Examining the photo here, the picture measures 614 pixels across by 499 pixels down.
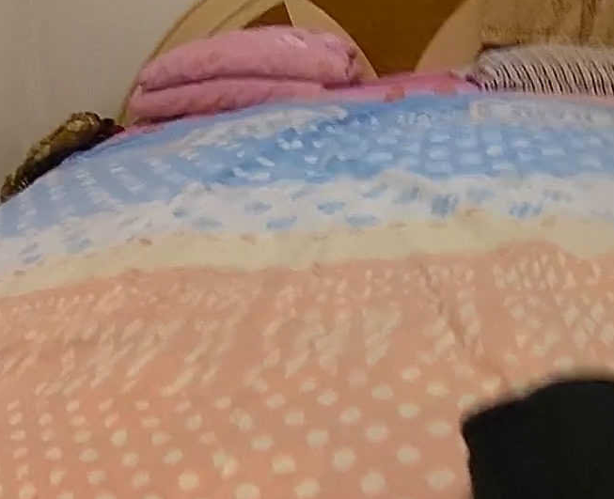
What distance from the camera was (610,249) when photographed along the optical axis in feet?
1.29

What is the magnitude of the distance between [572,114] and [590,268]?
767 mm

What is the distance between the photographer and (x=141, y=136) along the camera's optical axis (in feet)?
4.26

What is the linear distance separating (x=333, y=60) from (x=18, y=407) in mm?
1296

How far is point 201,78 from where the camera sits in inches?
57.66

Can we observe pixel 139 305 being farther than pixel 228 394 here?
Yes

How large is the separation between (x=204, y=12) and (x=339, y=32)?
45.7 centimetres

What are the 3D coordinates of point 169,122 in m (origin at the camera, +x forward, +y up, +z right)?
(1.417, 0.330, -0.356)

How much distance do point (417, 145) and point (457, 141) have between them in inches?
2.43

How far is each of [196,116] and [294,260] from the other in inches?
42.22

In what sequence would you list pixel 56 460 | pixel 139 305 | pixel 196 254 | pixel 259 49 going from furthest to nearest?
pixel 259 49
pixel 196 254
pixel 139 305
pixel 56 460

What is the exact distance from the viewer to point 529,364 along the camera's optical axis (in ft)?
0.87

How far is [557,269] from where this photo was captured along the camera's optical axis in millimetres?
368

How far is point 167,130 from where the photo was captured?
1301 millimetres

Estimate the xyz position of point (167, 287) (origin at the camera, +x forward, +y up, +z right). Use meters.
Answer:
(0.445, -0.025, -0.110)

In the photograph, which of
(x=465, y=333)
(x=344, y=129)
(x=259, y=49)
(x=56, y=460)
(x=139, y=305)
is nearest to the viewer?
(x=56, y=460)

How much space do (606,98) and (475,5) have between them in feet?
1.85

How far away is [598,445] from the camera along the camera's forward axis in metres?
0.15

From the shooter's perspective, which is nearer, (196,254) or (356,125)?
(196,254)

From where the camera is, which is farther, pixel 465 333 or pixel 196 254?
pixel 196 254

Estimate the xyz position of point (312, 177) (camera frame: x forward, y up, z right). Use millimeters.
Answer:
(682, 86, 4)

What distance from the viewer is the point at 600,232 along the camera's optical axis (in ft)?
1.42

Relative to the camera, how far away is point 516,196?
0.53 meters
